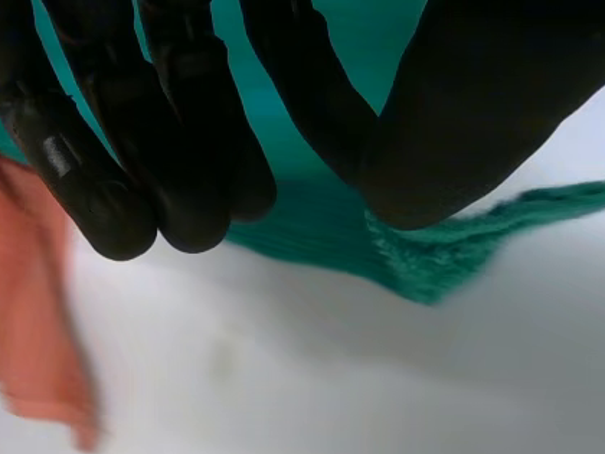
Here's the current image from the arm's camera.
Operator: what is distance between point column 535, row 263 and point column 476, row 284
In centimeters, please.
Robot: About 2.5 centimeters, straight-line.
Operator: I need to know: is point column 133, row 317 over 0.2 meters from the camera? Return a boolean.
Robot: True
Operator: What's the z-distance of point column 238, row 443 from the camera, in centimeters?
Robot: 26.0 centimeters or so.
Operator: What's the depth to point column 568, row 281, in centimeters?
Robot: 23.4 centimeters, roughly.
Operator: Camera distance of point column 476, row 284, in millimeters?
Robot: Somewhere near 245 millimeters.
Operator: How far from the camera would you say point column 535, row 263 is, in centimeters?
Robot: That's 24.0 centimeters.
